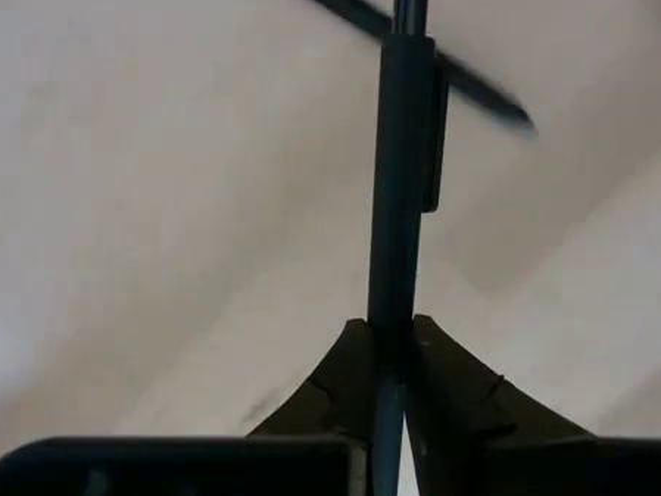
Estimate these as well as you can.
Input: What's the 3D distance the spot at pixel (49, 96) to the black pen near (398, 208)? Roughly is fine.
Output: 17cm
Input: Quick one: the black pen near (398, 208) or the spot at pixel (283, 287), which is farther out from the camera?
Output: the spot at pixel (283, 287)
Input: which of the spot at pixel (125, 337) and the spot at pixel (205, 93) does the camera see from farther away
Output: the spot at pixel (125, 337)
Input: What depth does the camera see the spot at pixel (339, 41) at? Roughly is fine.
Output: 19cm
Input: What's the camera depth reading for the spot at pixel (264, 225)? Roughly is fine.
Output: 22cm
